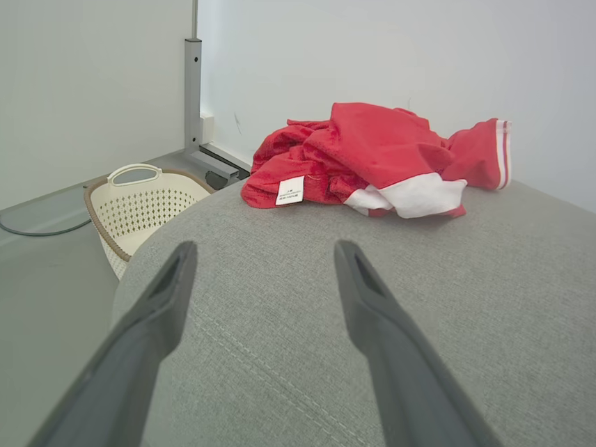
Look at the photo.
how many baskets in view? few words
just one

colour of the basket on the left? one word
Cream

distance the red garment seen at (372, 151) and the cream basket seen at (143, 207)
~24.8 inches

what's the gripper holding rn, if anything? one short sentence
The gripper isn't holding anything.

